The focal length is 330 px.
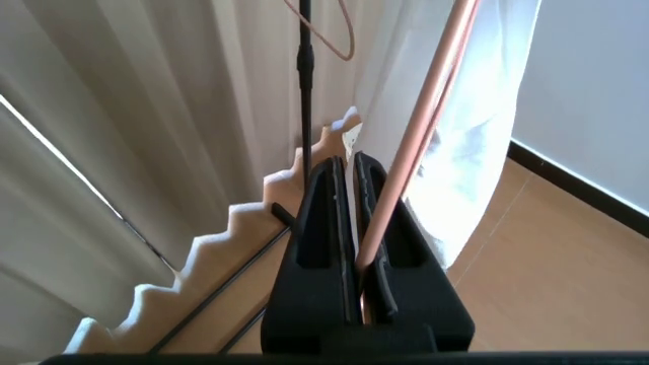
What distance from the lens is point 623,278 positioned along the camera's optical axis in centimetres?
124.6

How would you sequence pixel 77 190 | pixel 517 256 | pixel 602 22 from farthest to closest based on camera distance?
pixel 517 256 → pixel 602 22 → pixel 77 190

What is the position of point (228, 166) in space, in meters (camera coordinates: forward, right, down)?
(1.157, -0.318, -0.050)

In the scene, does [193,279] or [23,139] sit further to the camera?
[193,279]

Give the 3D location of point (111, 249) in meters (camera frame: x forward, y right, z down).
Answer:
(0.922, -0.583, 0.193)

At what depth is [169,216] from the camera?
1.056 m

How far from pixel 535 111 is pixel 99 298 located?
1.739 meters

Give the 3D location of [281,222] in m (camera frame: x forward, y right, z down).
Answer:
(1.364, -0.158, 0.170)

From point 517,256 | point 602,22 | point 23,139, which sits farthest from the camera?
point 517,256

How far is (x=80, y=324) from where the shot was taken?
108.0 cm

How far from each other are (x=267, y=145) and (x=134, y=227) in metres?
0.544

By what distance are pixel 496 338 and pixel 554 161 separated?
82.5 centimetres

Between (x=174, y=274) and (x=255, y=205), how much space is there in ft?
1.321

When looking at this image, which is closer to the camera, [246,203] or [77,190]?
[77,190]

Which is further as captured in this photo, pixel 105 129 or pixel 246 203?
pixel 246 203

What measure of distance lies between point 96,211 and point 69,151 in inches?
7.25

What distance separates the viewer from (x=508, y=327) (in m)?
1.146

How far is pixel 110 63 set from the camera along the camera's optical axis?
2.116 feet

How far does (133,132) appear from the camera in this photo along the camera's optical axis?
784 mm

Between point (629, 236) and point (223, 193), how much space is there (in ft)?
5.401

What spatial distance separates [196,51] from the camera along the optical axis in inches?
30.71

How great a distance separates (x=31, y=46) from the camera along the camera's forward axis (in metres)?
0.540

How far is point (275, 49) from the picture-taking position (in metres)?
0.995
